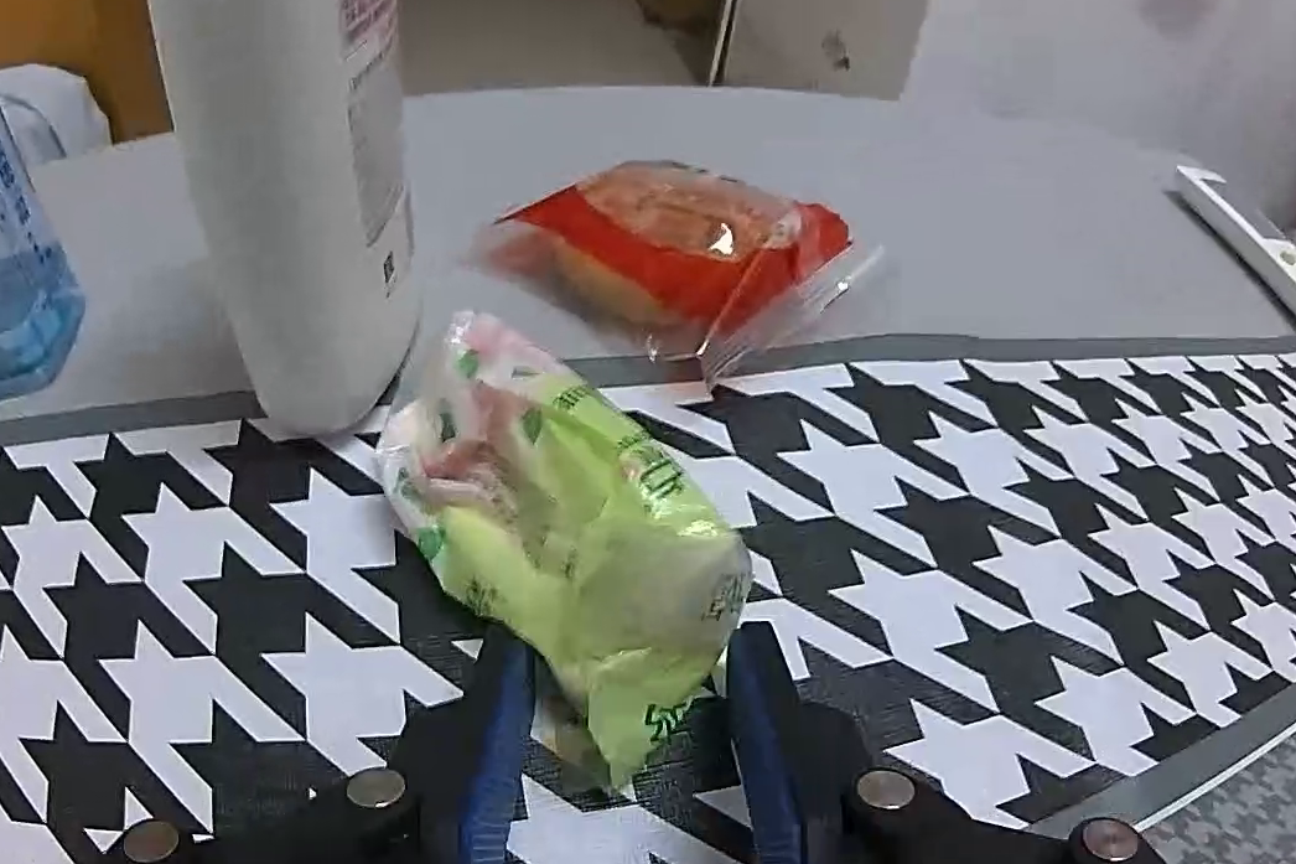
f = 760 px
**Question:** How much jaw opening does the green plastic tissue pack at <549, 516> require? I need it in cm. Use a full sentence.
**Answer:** The breadth of the green plastic tissue pack at <549, 516> is about 4.1 centimeters.

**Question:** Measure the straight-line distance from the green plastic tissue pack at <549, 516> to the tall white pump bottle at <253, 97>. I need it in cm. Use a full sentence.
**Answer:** The real-world distance between the green plastic tissue pack at <549, 516> and the tall white pump bottle at <253, 97> is approximately 8.0 centimeters.

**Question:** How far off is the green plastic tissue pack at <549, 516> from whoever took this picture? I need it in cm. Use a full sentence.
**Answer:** Along the camera's viewing axis, the green plastic tissue pack at <549, 516> is 11.5 centimeters out.

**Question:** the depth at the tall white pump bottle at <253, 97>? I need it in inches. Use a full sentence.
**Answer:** Measured from the camera, the tall white pump bottle at <253, 97> is 3.9 inches away.

